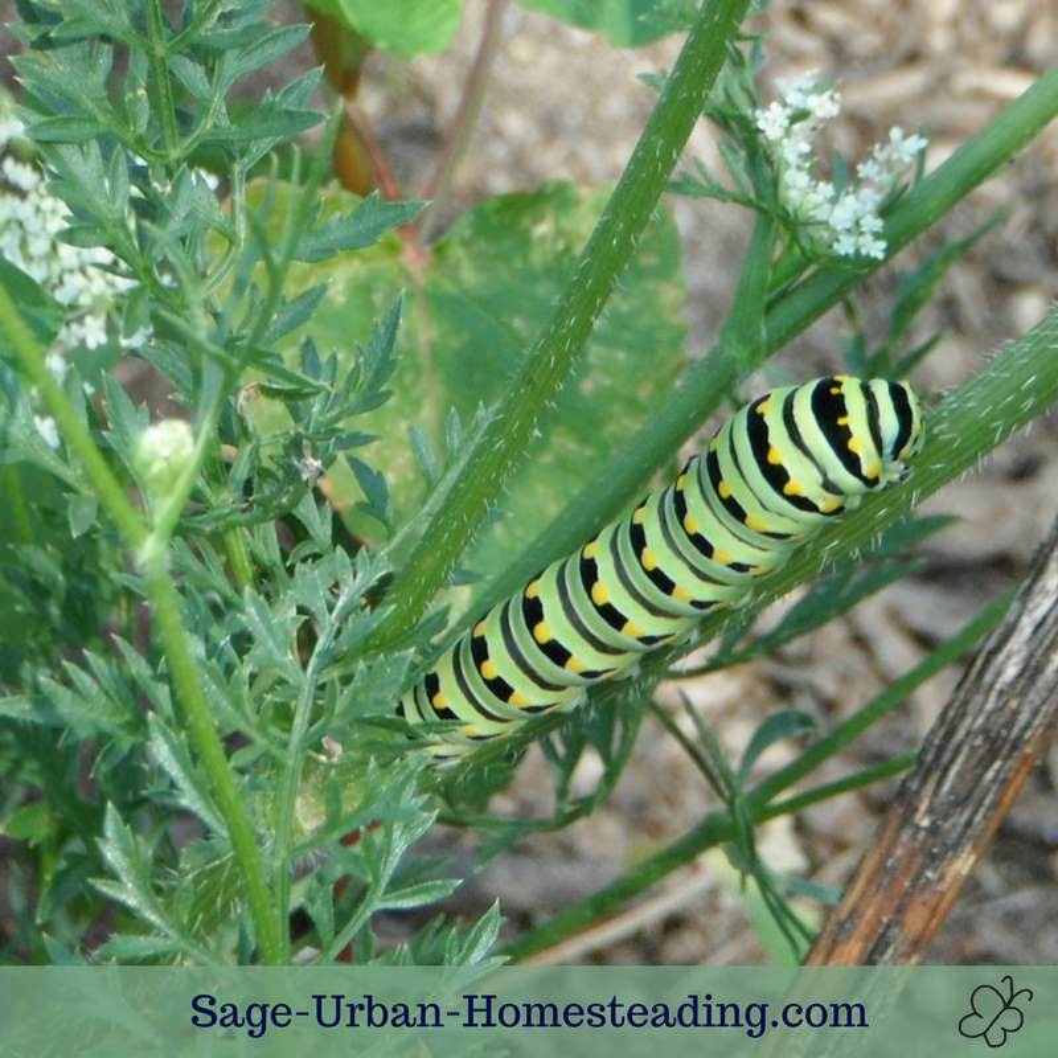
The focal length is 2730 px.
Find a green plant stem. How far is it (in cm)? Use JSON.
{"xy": [758, 795], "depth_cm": 24.4}
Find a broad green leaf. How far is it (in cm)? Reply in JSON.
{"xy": [488, 348], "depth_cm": 28.1}
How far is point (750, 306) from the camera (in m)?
0.211
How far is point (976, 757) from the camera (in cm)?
20.5
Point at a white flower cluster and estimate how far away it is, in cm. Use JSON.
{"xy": [820, 196], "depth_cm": 21.2}
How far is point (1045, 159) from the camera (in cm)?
35.6
